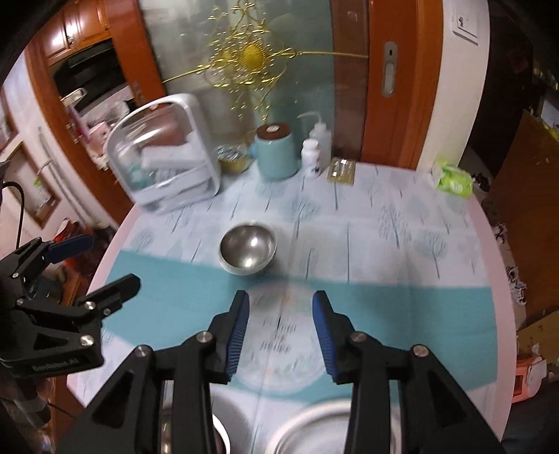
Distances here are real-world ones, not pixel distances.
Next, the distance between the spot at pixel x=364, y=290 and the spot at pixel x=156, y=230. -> 0.540 meters.
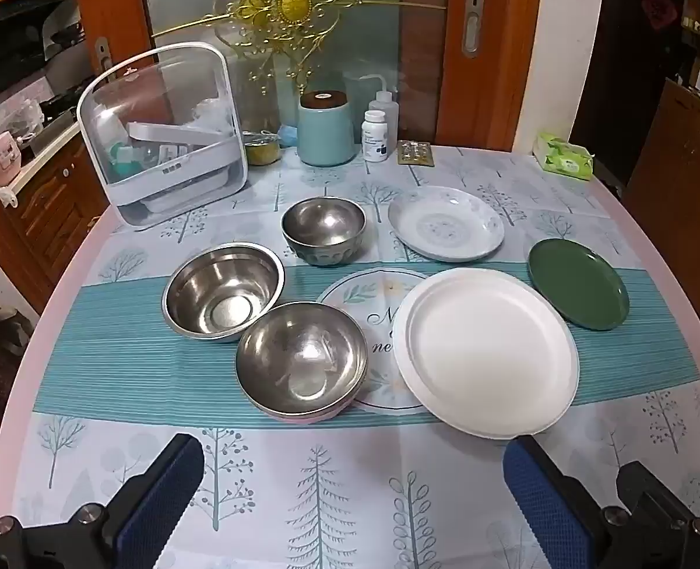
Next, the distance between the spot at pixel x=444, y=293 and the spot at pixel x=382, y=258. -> 0.103 meters.
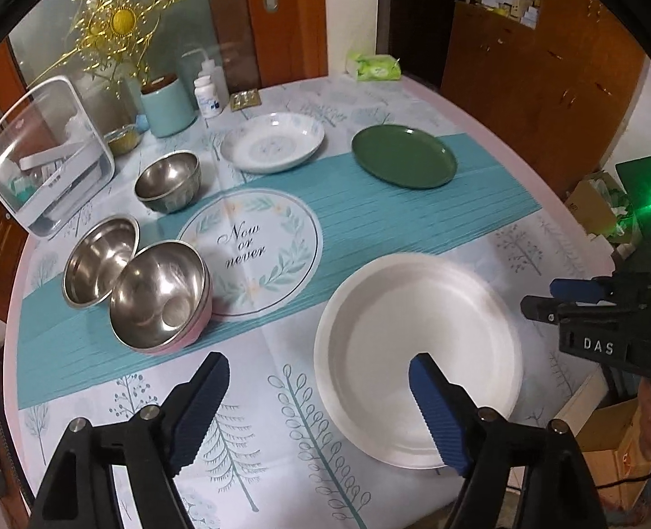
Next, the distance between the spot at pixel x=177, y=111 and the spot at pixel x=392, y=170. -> 0.476 meters.
